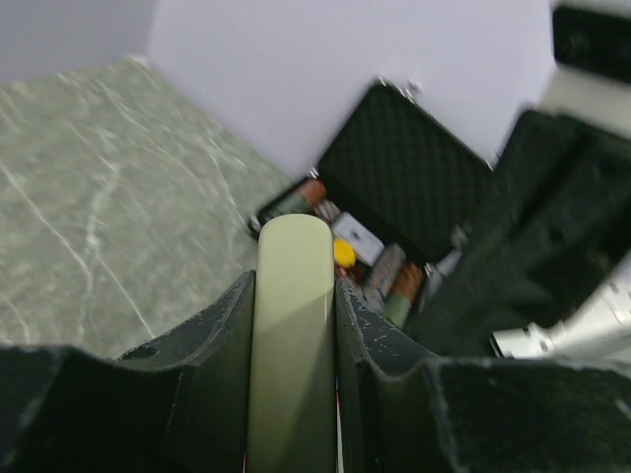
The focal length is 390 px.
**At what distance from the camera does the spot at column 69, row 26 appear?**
Estimated at 58.2 cm.

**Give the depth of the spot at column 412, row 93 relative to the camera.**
63.2 cm, roughly.

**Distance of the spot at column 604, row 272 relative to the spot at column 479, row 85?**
Roughly 50.5 cm in a straight line.

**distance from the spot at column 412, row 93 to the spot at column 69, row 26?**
About 54.4 cm, straight-line.

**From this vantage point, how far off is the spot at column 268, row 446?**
Close to 11.0 cm.

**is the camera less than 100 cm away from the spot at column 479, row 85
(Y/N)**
Y.

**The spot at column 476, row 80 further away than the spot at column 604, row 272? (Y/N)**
Y.

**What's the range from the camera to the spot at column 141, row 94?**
Somewhere near 68.5 cm.

